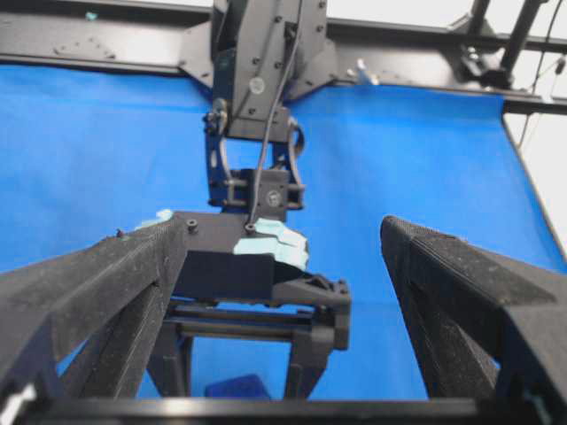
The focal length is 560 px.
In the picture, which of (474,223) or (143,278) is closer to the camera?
(143,278)

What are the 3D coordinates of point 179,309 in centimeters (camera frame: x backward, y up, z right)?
(-29.2, -5.2, -4.9)

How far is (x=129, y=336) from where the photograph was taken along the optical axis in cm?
13.3

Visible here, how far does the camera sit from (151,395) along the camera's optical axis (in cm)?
42.1

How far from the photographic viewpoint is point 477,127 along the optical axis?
693 millimetres

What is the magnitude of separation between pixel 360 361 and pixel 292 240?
0.227m

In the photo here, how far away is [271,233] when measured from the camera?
0.270 metres

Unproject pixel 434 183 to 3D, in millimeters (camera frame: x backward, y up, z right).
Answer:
(-613, 28, 175)

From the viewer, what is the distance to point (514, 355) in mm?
87

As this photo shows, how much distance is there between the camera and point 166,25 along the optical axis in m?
0.806

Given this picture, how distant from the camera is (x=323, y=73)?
704 mm

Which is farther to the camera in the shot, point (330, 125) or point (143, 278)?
point (330, 125)

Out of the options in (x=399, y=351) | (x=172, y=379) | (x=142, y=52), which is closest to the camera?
(x=172, y=379)

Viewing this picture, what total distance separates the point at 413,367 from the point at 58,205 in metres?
0.359

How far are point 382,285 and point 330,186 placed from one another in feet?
0.429

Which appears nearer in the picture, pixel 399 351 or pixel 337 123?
pixel 399 351

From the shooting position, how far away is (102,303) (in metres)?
0.108

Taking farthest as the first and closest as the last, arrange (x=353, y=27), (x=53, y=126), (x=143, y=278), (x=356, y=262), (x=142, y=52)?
(x=353, y=27) > (x=142, y=52) > (x=53, y=126) > (x=356, y=262) > (x=143, y=278)

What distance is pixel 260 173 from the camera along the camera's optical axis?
0.945 ft

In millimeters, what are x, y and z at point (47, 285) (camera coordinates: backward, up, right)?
(-103, -14, -42)

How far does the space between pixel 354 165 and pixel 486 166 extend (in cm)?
15.4

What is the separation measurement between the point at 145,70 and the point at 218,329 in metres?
0.480

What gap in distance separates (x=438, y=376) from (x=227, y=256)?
0.479ft
